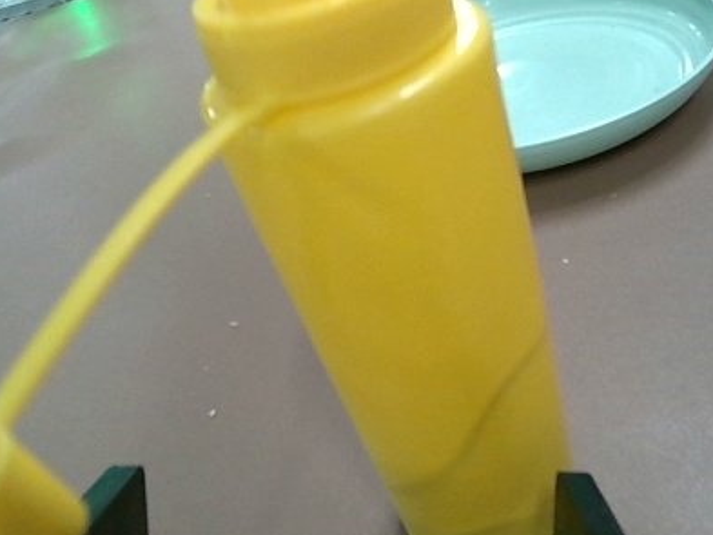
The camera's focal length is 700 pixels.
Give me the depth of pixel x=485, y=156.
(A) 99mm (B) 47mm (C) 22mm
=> A
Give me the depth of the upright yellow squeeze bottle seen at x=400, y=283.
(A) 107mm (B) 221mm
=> A
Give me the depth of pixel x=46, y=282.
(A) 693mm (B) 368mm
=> B
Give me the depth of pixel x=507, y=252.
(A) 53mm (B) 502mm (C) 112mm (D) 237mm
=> C
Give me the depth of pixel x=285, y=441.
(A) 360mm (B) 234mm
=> B
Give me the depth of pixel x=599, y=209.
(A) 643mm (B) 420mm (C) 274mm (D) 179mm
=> C
